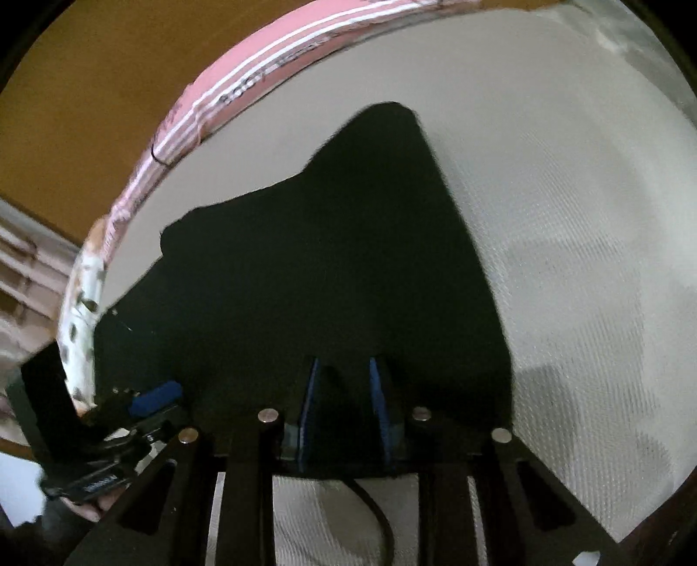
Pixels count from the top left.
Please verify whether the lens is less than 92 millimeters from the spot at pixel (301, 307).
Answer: No
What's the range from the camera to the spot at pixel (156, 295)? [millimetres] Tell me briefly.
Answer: Close to 241 millimeters.
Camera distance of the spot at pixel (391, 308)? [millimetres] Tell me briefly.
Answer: About 126 millimeters.
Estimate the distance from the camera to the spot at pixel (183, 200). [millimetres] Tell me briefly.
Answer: Maybe 328 millimeters.
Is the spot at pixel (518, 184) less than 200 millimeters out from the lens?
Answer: Yes
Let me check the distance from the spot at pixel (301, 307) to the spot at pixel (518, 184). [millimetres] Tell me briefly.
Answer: Just about 145 millimeters.
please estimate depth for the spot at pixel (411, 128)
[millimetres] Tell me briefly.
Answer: The depth is 136 millimeters.
